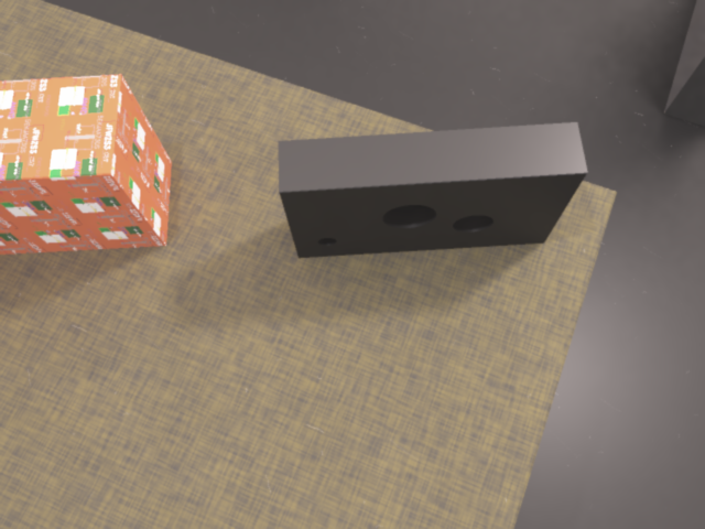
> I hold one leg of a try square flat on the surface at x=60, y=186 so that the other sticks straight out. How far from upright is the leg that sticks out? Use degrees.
about 90 degrees
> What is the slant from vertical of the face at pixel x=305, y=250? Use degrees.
about 0 degrees
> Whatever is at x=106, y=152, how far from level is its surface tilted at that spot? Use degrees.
about 1 degree
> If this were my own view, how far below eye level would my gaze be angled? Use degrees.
about 69 degrees
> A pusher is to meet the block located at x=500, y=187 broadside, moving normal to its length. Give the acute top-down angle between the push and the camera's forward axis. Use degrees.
about 3 degrees
